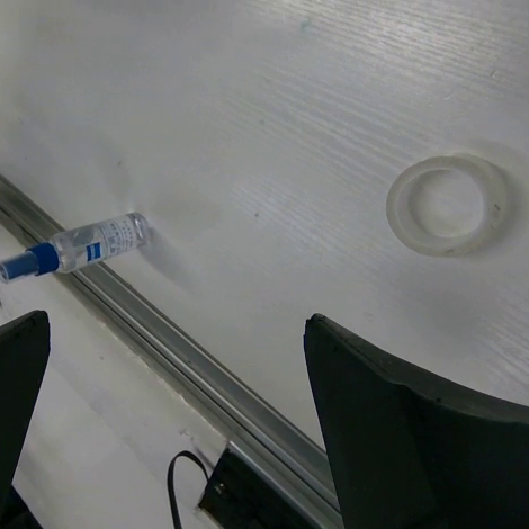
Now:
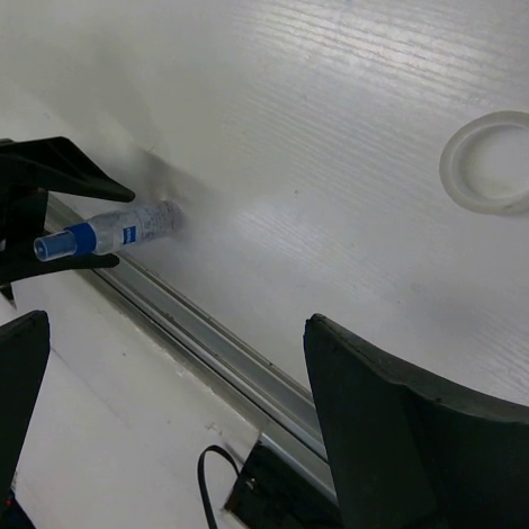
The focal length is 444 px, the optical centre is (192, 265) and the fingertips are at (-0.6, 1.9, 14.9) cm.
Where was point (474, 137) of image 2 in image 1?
[420, 177]
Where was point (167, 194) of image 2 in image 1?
[134, 206]
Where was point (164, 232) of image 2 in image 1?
[131, 246]
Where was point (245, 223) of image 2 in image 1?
[211, 241]
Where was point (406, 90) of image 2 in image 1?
[355, 124]
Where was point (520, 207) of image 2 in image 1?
[462, 251]
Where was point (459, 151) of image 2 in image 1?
[406, 190]
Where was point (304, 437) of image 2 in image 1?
[271, 446]
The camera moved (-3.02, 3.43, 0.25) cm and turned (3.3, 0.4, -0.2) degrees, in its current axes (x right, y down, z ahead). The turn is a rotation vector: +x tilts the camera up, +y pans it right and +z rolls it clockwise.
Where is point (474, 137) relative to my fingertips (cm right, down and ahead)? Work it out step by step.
In image 1: (420, 177)
Lens distortion: small
With the camera's turn undone = (420, 177) rotated by (-3.3, -0.4, 0.2) degrees = (414, 204)
Disparity in y = 204 - 137 = 67 px
Pixels from centre = 204 - 265 = -61 px
Depth = (focal length * move down - pixels from centre * move ahead) / disparity = (444 * 3.43 - (-61) * 0.25) / 67 = (1522.92 - (-15.25)) / 67 = 1538.17 / 67 = 23.0 cm
Right of the camera ≈ 14.9 cm
Down from the camera ≈ -6.7 cm
Offset = (right, down, depth) - fingertips = (14.9, -6.7, 23.0) - (-0.6, 1.9, 14.9) = (15.5, -8.6, 8.1) cm
Between the fingers? no
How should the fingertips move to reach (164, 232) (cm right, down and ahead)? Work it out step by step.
In image 1: (131, 246)
Lens distortion: small
With the camera's turn undone = (131, 246) rotated by (-3.3, -0.4, 0.2) degrees = (128, 271)
Disparity in y = 271 - 232 = 39 px
Pixels from centre = 271 - 265 = 6 px
Depth = (focal length * move down - pixels from centre * move ahead) / disparity = (444 * 3.43 - 6 * 0.25) / 39 = (1522.92 - 1.5) / 39 = 1521.42 / 39 = 39.0 cm
Right of the camera = (x - centre x) * depth / focal length = (164 - 192) * 39.0 / 444 = -2.5 cm
Down from the camera = (y - centre y) * depth / focal length = (232 - 265) * 39.0 / 444 = -2.9 cm
Offset = (right, down, depth) - fingertips = (-2.5, -2.9, 39.0) - (-0.6, 1.9, 14.9) = (-1.9, -4.8, 24.1) cm
Between the fingers? no
